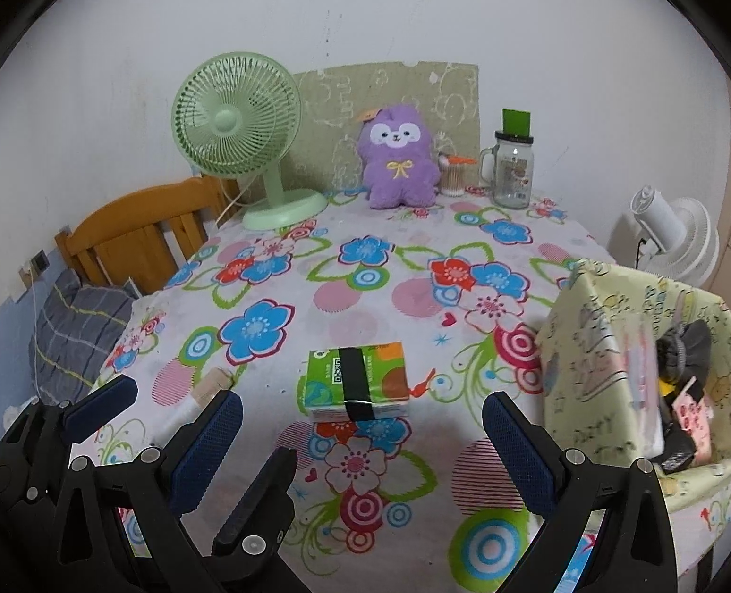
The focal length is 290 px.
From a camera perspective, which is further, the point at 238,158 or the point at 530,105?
the point at 530,105

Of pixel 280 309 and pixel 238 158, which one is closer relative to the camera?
pixel 280 309

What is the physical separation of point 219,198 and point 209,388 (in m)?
0.548

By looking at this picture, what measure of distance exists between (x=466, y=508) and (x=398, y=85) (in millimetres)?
657

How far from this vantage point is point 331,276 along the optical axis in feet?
1.140

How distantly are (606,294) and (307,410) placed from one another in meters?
0.232

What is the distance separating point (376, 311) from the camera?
0.290 m

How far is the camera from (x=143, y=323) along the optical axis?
0.314 metres

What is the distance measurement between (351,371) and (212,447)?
0.429 ft

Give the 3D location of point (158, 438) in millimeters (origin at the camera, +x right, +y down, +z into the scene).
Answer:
(-183, 122, 186)

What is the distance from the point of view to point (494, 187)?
477 mm

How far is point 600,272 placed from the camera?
0.498ft

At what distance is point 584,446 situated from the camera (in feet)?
0.318

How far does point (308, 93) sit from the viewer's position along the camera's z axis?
497mm

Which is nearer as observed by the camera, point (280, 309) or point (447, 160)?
point (280, 309)

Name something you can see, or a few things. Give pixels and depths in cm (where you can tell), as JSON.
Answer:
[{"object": "purple plush toy", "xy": [400, 160], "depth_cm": 46.4}, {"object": "white fan", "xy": [676, 238]}, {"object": "pale yellow fabric box", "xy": [596, 346], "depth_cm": 11.3}, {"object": "green tissue pack", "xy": [357, 382], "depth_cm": 19.6}]

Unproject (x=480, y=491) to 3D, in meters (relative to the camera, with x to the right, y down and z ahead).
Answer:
(0.074, 0.122, 0.143)

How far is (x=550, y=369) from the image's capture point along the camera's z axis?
0.574 feet
